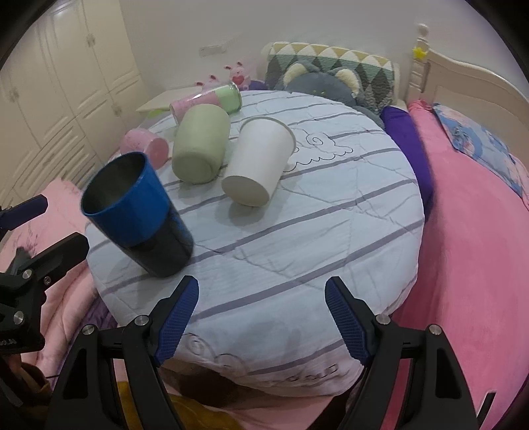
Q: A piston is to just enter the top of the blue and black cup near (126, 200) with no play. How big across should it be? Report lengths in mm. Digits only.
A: 62
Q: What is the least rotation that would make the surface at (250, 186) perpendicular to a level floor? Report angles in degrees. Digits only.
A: 3
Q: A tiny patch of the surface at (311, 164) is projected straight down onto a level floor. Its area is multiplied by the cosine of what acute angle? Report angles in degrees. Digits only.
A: 0
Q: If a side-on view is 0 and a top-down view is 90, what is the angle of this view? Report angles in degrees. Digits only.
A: 53
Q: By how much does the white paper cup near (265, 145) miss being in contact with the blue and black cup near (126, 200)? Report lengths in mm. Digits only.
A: 54
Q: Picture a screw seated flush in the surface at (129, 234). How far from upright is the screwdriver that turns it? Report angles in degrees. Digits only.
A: 88
